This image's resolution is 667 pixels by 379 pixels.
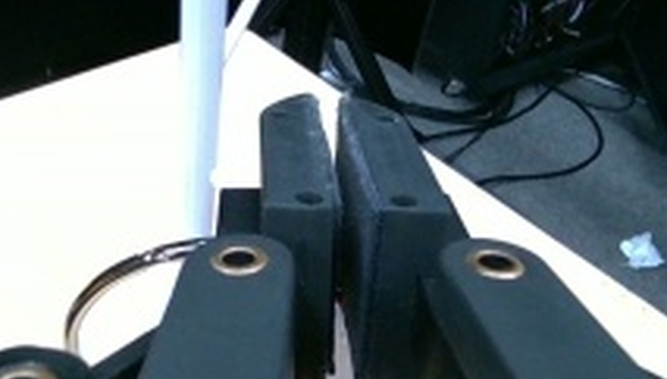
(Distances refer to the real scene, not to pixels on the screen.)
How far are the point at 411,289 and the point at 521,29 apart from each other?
1.817 m

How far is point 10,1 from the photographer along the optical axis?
102.3cm

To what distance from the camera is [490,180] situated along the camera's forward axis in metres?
1.624

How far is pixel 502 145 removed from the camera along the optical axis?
5.668 feet

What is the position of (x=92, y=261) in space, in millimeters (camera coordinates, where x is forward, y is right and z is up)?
(464, -167, -50)

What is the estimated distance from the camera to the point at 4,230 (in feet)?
1.550

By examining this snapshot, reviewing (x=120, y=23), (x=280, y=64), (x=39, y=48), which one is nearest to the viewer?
(x=280, y=64)

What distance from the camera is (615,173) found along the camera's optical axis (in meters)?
1.702

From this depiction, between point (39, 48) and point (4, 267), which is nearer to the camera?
point (4, 267)

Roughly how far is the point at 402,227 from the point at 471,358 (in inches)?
0.70

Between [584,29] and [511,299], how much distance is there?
2.035 m

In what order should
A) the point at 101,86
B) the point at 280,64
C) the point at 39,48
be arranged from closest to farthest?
the point at 101,86
the point at 280,64
the point at 39,48

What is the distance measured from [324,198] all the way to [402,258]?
1.2 cm

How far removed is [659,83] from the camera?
1.700m

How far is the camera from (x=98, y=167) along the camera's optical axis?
53.2 centimetres

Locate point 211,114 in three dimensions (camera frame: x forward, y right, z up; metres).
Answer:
(0.318, -0.058, 0.036)

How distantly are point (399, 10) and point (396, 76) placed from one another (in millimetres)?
264

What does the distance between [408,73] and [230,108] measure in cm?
115.4

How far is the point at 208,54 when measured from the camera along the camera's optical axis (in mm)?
294

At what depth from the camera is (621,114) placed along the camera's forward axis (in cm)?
190.7

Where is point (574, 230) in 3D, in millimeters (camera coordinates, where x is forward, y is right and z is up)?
(1541, 518, -84)

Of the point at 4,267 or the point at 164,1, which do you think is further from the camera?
the point at 164,1

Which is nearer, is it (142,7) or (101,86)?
(101,86)
